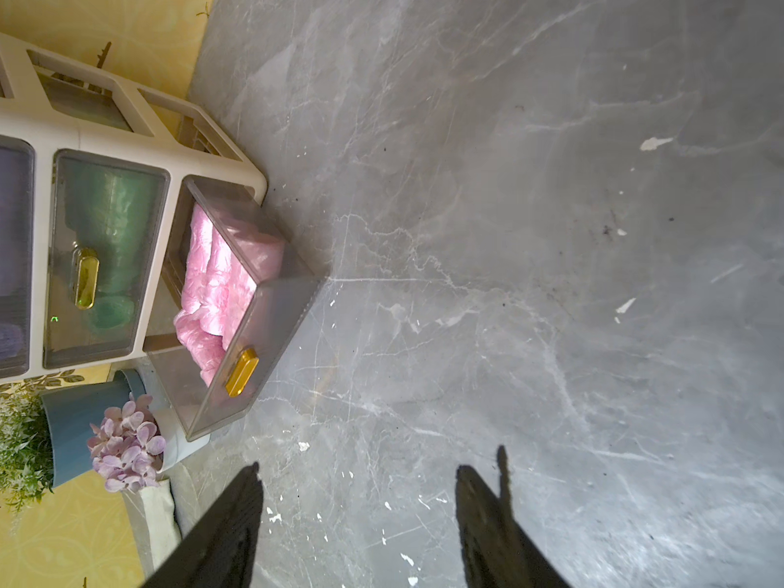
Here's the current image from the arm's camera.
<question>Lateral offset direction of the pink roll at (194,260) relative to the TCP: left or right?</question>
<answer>The pink roll at (194,260)? left.</answer>
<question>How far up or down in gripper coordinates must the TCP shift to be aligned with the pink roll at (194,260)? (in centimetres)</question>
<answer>The up/down move of the end effector in its own frame that lines it up with the pink roll at (194,260) is 2.4 cm down.</answer>
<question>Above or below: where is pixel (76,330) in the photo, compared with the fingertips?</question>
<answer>Pixel (76,330) appears above the fingertips in the photo.</answer>
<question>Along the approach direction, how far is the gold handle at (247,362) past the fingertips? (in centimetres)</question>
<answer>Looks like 14.7 cm.</answer>
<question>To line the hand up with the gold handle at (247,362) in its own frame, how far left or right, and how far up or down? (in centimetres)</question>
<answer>You'd move 8.2 cm to the left and 7.2 cm down.</answer>
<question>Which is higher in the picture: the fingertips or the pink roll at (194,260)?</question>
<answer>In the picture, the pink roll at (194,260) appears higher than the fingertips.</answer>
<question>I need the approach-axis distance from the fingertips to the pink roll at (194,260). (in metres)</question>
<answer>0.230 m ahead.</answer>
